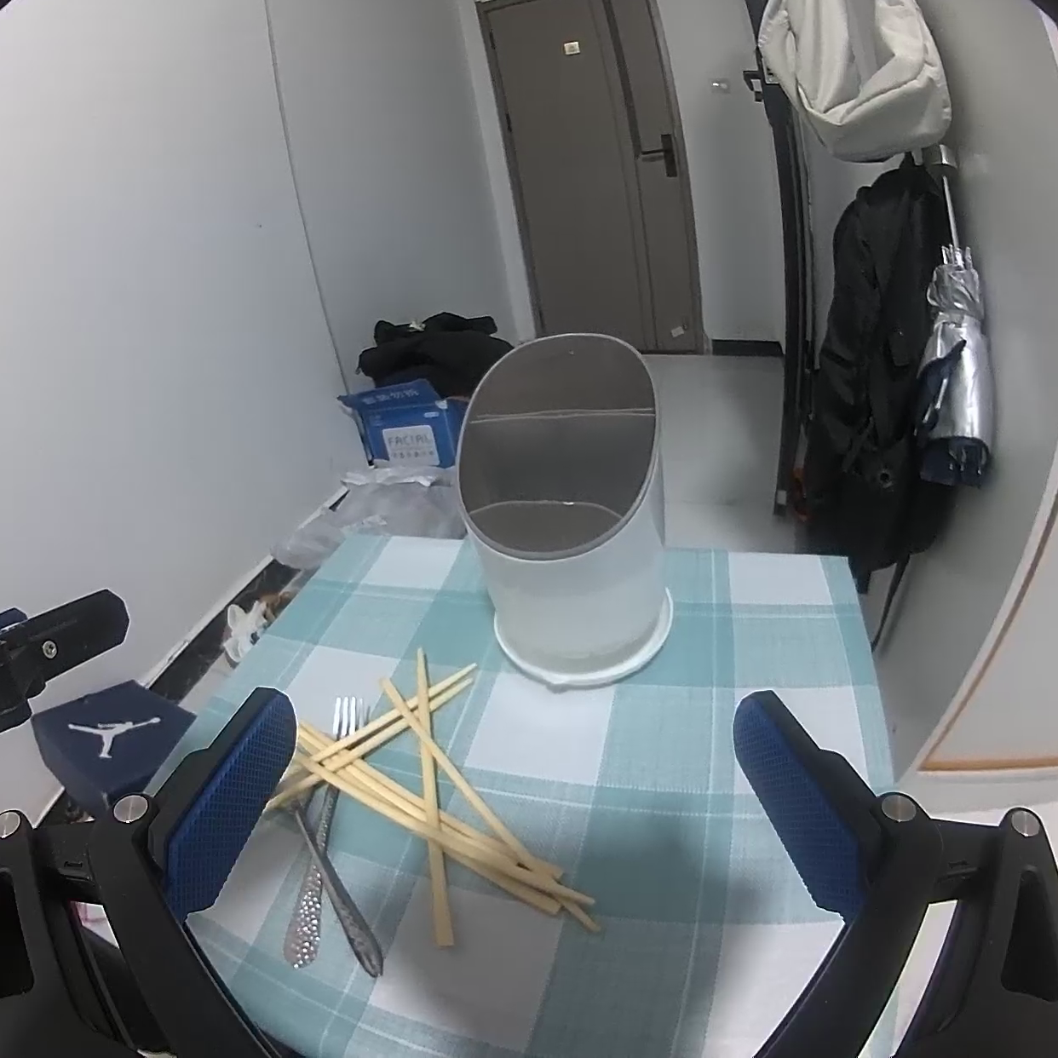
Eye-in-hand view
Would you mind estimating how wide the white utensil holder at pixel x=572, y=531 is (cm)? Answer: 10.1 cm, roughly.
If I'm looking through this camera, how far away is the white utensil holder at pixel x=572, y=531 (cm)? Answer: 25.4 cm or so.
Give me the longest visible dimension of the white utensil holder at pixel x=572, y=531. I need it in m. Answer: close to 0.204 m
